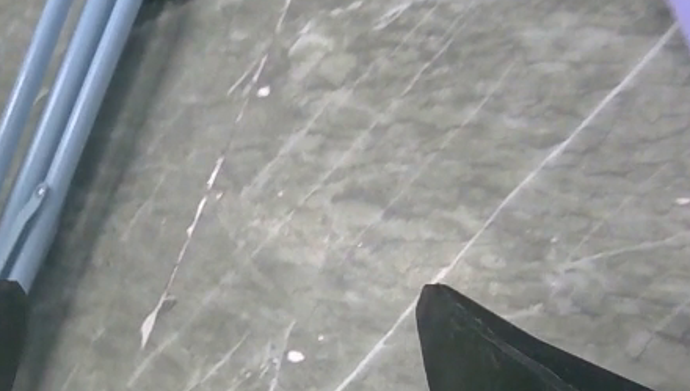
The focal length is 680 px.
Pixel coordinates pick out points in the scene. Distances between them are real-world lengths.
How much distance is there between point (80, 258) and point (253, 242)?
11.6 centimetres

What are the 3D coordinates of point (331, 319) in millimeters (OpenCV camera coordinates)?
(-7, 57, 316)

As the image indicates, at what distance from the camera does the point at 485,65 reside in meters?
0.328

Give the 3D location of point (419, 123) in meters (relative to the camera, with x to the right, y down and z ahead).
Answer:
(0.034, -0.034, 0.330)

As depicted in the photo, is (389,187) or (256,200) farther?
(256,200)

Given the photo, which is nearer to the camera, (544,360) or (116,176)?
(544,360)

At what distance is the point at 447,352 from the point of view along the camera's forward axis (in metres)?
0.131

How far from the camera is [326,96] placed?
35.4 cm

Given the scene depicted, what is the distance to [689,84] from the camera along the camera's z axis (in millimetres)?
293

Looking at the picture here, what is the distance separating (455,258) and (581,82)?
0.301 ft

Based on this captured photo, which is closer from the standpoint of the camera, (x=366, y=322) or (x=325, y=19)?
(x=366, y=322)

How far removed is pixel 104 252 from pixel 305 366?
143mm

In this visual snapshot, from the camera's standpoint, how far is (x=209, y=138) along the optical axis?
37.3 cm

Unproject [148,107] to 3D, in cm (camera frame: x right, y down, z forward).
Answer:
(-11.8, -5.3, 39.7)

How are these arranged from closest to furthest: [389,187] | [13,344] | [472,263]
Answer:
1. [13,344]
2. [472,263]
3. [389,187]

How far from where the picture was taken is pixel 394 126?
33.5 cm

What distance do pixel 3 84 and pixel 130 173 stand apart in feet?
0.496

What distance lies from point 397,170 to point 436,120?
0.096ft

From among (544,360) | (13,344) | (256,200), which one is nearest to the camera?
(544,360)

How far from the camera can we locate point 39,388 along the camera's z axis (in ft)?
1.198

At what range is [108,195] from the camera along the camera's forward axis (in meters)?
0.388

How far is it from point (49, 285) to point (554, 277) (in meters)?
0.278

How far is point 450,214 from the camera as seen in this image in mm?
312
